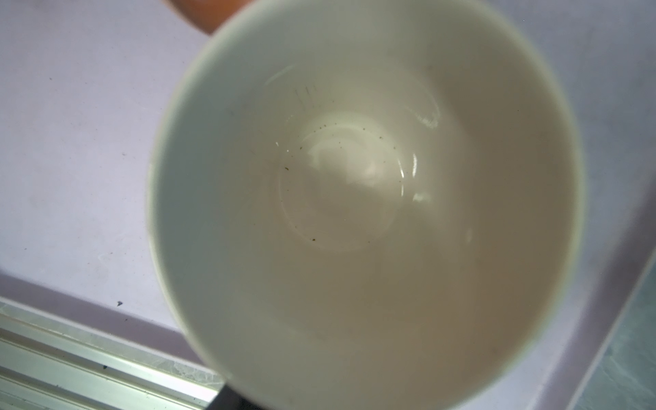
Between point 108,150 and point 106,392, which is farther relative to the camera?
point 106,392

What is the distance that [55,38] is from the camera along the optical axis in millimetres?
125

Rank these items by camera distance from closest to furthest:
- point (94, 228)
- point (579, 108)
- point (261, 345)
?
point (261, 345)
point (579, 108)
point (94, 228)

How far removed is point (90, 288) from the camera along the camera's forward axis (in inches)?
5.79

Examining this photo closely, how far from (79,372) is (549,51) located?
34.3 centimetres

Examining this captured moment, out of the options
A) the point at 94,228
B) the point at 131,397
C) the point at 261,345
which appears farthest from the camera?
the point at 131,397

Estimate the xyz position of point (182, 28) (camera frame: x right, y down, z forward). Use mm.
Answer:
(-73, -84, 122)

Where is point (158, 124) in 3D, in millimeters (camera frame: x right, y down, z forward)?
(-91, -39, 130)

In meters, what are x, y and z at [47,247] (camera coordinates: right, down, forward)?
(-0.171, 0.029, 0.144)

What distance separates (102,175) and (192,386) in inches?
5.62

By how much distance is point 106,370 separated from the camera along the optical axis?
0.162 m

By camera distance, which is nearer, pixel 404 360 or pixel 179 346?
pixel 404 360

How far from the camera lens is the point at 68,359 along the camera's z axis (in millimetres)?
162

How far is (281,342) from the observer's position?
2.58 inches

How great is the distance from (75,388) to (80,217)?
12.4 cm

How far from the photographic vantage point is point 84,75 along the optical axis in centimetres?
12.8

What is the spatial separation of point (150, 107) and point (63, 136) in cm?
5.7

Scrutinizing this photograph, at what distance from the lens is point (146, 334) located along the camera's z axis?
0.145 metres

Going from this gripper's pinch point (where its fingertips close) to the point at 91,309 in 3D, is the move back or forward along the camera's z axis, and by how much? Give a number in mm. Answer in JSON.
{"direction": "forward", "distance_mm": 52}

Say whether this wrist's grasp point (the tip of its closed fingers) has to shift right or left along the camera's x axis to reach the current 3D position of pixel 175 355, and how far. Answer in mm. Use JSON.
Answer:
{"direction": "left", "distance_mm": 88}

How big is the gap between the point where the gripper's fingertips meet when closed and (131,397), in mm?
171

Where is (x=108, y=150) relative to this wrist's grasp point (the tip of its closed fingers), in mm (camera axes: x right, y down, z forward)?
(-122, -77, 39)

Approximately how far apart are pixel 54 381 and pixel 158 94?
0.207 meters

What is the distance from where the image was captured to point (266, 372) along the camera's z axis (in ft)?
0.183

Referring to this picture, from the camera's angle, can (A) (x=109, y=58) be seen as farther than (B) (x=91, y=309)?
No

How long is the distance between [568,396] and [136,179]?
0.277 m

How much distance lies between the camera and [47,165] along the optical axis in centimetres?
13.6
